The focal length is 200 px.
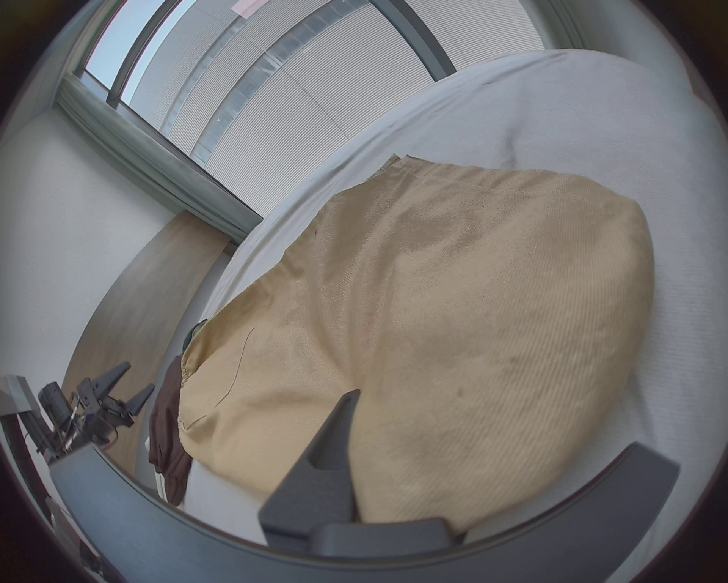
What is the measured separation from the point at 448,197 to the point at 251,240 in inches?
38.64

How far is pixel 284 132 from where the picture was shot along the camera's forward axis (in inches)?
33.96

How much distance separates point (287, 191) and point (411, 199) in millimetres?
1202

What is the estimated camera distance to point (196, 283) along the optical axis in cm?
86.9

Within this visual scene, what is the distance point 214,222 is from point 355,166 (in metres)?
1.194

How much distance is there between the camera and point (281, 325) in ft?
0.708

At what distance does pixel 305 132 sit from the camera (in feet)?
2.888

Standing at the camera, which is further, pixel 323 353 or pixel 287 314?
pixel 287 314

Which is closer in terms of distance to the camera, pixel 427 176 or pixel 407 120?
pixel 427 176

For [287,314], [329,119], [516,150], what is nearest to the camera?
[516,150]

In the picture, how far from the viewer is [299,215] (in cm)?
41.1

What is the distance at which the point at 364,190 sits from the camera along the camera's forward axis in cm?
22.1

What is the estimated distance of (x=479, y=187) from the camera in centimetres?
14.0

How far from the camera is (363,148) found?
0.435 metres

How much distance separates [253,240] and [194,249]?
1.786 ft

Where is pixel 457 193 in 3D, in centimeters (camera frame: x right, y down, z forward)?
(8.0, -8.4, 14.7)

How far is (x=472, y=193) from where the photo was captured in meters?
0.139

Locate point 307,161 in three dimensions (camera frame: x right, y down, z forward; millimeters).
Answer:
(-329, -760, 996)

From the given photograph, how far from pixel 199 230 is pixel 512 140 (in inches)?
59.08

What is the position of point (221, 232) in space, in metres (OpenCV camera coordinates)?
(-0.967, -0.400, 1.124)

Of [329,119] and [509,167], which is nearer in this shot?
[509,167]

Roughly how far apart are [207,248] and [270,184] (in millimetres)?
560

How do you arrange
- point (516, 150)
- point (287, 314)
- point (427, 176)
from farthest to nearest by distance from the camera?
point (287, 314)
point (427, 176)
point (516, 150)
